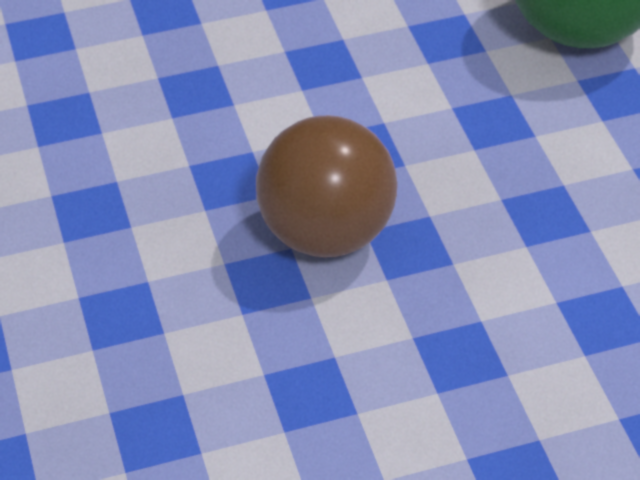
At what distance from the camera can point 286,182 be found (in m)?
0.439

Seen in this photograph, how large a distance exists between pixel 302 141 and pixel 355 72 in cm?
8.4

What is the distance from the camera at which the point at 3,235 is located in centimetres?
47.2

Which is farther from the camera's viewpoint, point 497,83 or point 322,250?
point 497,83

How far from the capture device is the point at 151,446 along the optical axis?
419 mm

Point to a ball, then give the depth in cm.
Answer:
(326,186), 43.5 cm

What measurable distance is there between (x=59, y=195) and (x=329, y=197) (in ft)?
0.305

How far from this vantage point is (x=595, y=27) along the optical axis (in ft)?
1.636

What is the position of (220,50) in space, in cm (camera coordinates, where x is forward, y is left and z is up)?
(52.7, 3.2, 6.2)

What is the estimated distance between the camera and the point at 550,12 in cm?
50.0

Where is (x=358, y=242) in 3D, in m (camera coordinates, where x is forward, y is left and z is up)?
(0.447, -0.011, -0.001)

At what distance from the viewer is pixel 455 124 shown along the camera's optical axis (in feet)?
1.644

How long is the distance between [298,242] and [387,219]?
0.026m

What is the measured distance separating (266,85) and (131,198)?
0.063m

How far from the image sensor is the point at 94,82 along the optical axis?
1.697 ft

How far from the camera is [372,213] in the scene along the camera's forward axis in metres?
0.442

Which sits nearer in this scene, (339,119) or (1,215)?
(339,119)
